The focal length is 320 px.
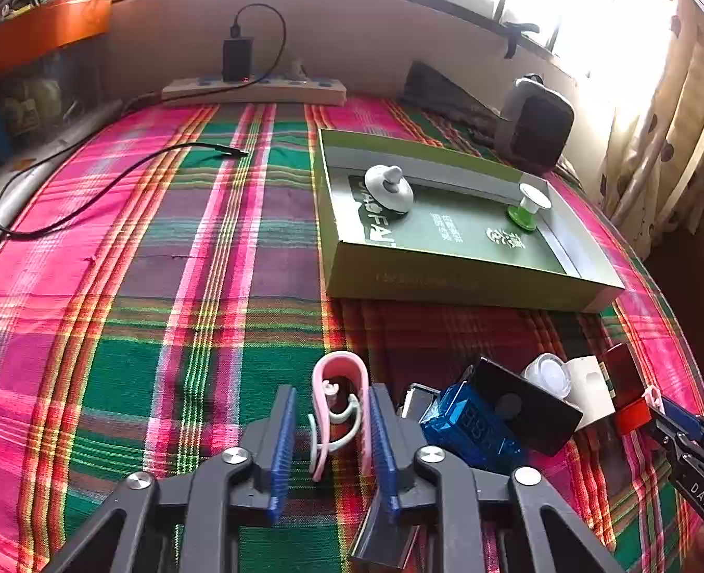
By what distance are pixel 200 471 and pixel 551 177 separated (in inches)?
22.63

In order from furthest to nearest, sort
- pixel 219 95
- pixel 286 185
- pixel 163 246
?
1. pixel 219 95
2. pixel 286 185
3. pixel 163 246

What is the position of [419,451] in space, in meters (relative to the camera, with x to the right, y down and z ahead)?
(0.019, 0.043, 0.076)

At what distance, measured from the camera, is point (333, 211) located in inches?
5.91

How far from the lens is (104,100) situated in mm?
365

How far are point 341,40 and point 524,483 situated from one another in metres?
0.570

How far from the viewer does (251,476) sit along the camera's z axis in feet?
0.224

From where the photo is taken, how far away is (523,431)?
0.389 feet

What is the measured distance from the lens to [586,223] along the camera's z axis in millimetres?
346

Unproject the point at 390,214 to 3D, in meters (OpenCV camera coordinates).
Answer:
(0.028, -0.051, 0.223)

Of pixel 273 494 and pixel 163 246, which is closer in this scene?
pixel 273 494

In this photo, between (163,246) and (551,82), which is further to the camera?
(551,82)

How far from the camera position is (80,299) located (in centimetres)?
12.9

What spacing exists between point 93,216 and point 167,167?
77 millimetres

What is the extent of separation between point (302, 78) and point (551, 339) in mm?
445

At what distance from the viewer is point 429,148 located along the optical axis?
253 mm

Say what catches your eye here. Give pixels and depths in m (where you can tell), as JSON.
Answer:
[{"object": "green box", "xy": [460, 280], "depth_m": 0.161}, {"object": "loose black cable", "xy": [120, 176]}, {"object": "power strip", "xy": [254, 90], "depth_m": 0.359}, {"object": "green-and-white stand", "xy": [530, 207], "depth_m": 0.251}, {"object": "white knob", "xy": [389, 186], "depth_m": 0.215}, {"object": "pink clip", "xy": [340, 361], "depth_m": 0.124}]

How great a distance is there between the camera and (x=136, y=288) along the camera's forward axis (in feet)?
0.470
